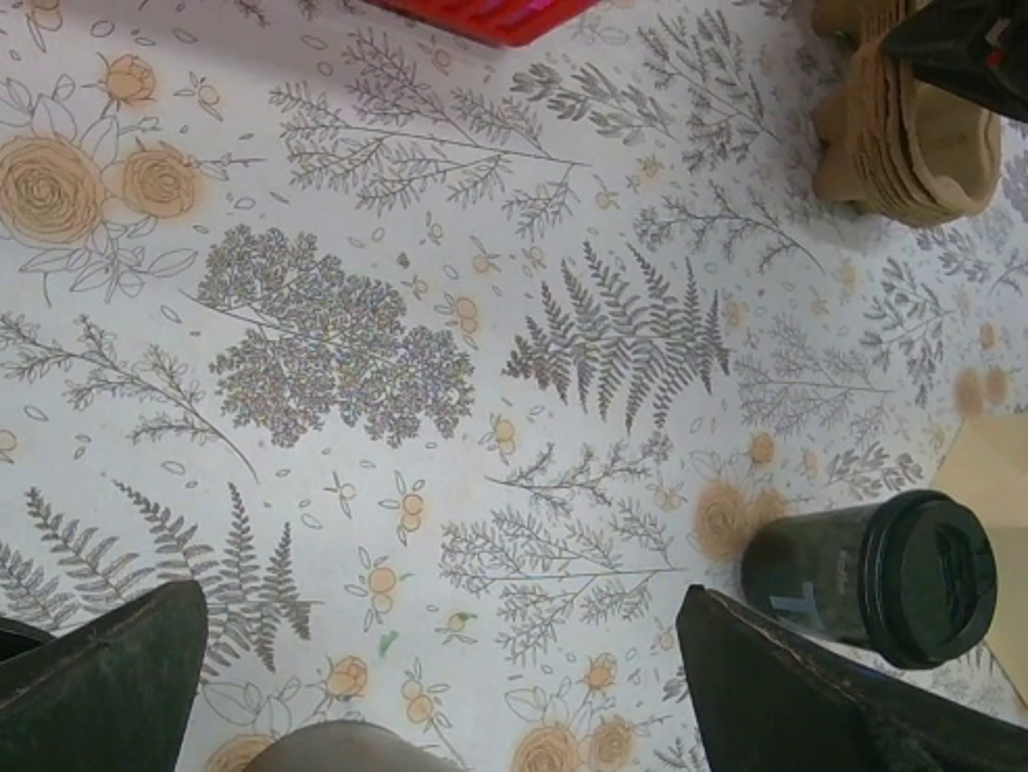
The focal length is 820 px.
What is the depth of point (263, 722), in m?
0.33
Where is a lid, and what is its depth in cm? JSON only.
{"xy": [928, 547], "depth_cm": 39.1}
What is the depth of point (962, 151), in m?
0.49
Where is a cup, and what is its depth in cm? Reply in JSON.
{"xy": [891, 579], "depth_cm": 38.1}
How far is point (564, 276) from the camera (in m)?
0.41
